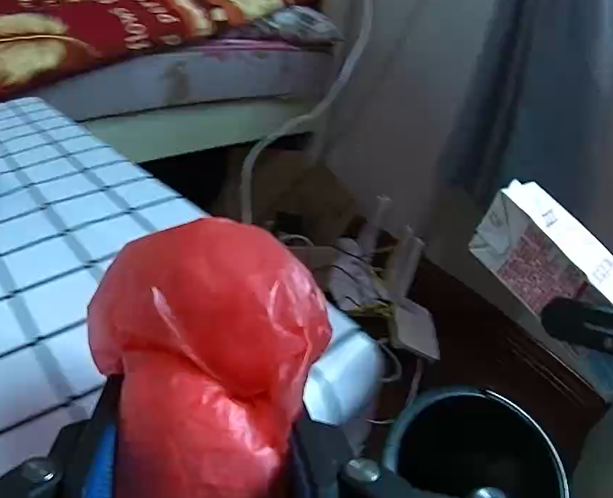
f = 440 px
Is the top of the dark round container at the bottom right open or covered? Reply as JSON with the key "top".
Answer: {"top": "open"}
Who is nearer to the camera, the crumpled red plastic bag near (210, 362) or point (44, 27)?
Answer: The crumpled red plastic bag near (210, 362).
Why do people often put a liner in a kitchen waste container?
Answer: It keeps the container clean and makes the rubbish easier to take out.
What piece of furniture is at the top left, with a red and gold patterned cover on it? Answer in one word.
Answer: Bed
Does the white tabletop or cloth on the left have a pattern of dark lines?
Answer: Yes, a checked pattern.
